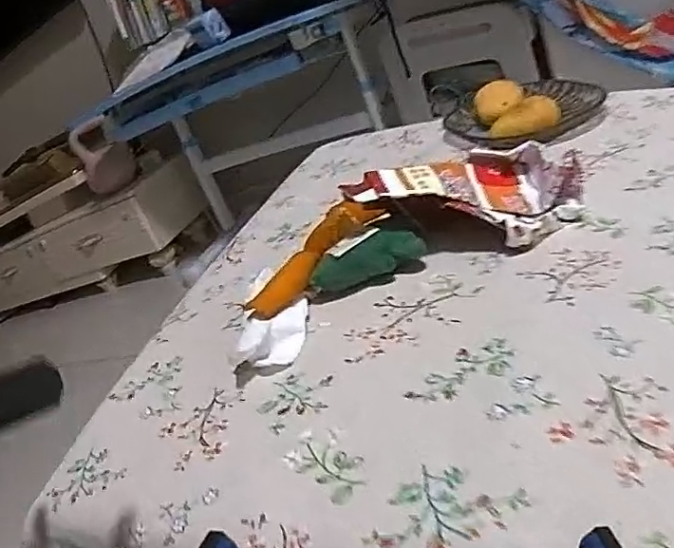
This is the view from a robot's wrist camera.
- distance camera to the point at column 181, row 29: 58.0 inches.
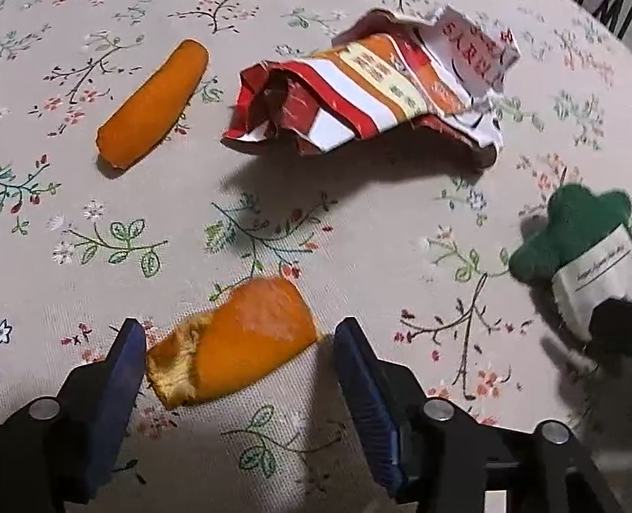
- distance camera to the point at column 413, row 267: 5.8 inches.
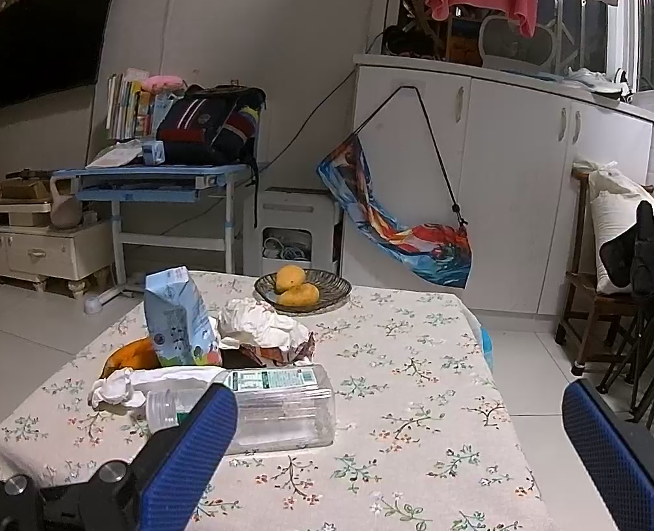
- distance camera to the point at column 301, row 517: 9.3 inches.
